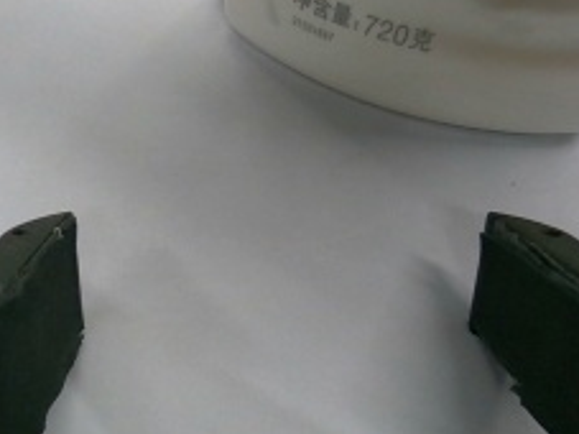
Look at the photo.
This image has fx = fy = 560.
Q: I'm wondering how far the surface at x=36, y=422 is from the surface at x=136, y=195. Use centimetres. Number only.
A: 5.5
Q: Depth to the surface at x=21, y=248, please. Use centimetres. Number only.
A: 7.4
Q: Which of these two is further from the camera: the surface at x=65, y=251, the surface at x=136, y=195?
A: surface at x=136, y=195
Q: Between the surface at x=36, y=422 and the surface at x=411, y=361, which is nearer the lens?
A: surface at x=36, y=422
